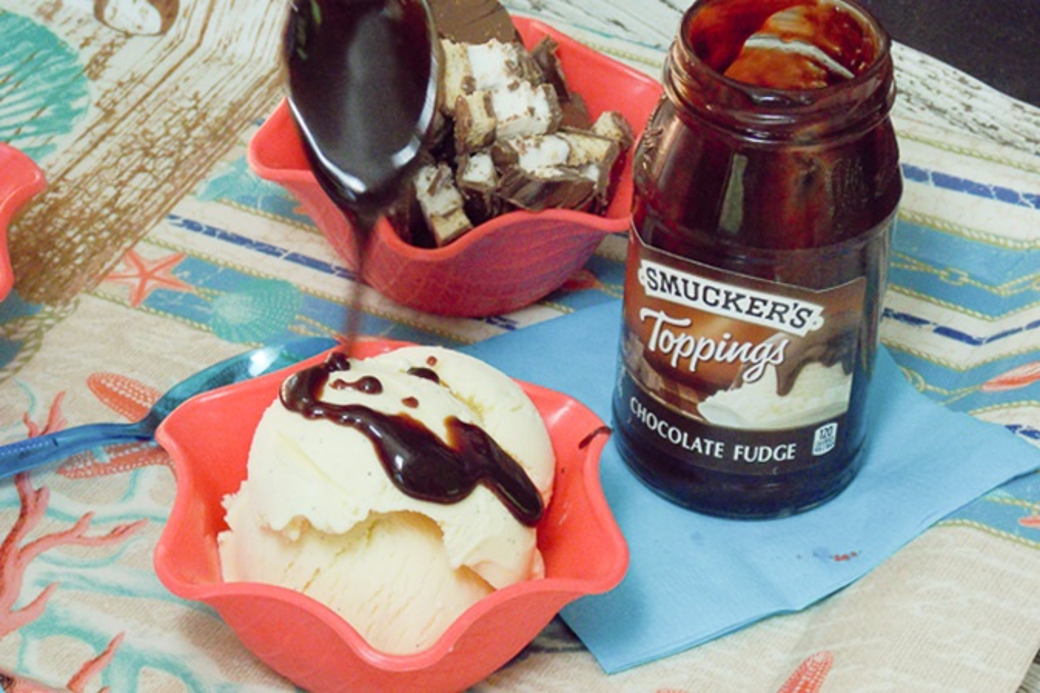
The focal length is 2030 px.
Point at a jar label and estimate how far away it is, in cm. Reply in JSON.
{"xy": [737, 362], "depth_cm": 51.7}
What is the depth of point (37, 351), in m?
0.602
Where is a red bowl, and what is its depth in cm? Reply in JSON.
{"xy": [498, 242], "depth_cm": 57.9}
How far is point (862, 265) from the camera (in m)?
0.508
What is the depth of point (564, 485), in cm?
53.1
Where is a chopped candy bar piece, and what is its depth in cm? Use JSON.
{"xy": [546, 188], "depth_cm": 57.1}
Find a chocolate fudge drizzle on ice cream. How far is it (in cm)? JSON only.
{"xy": [416, 444], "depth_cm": 49.1}
